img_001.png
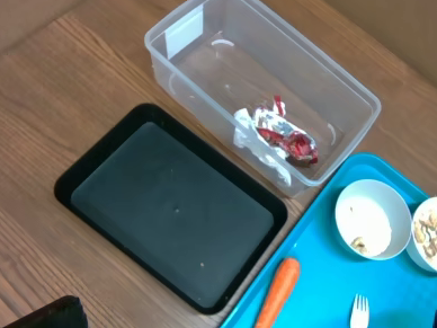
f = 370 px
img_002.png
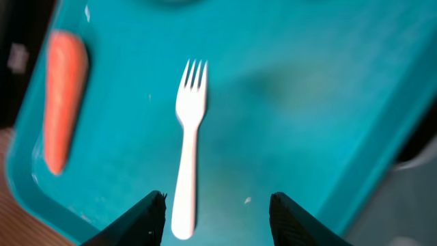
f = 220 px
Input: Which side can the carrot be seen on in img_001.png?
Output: Right.
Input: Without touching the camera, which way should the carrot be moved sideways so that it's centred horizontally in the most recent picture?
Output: Right.
